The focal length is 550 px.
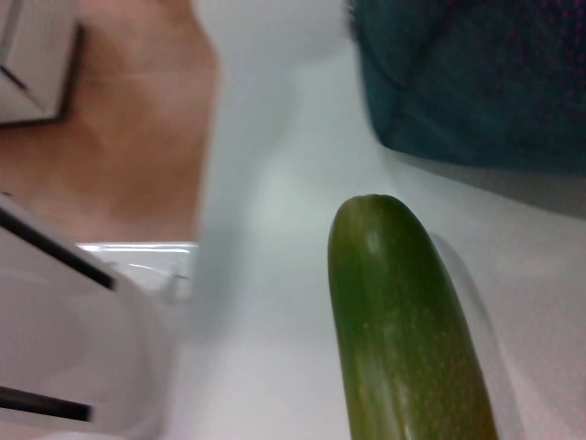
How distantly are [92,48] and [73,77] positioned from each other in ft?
0.268

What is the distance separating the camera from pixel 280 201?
27.6 cm

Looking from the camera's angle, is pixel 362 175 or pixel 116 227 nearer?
pixel 362 175

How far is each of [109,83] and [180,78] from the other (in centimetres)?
16.4

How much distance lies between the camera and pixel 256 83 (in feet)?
0.995

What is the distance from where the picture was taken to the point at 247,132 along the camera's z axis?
294 mm

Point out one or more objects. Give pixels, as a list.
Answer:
- cucumber (403, 330)
- bag (476, 82)

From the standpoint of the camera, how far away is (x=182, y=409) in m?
0.245

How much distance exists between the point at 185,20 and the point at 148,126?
0.894 ft

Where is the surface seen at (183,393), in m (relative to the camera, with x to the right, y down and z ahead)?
(-0.051, 0.076, 0.248)

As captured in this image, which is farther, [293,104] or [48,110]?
[48,110]

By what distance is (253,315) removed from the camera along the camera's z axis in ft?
0.840

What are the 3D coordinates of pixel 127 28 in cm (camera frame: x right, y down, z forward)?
(-39.0, -43.9, 127.3)

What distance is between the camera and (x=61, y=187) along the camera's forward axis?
1.157 metres

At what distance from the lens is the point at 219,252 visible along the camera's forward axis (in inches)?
10.74

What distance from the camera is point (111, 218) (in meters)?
1.113

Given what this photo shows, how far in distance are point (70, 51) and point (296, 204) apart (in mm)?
1228
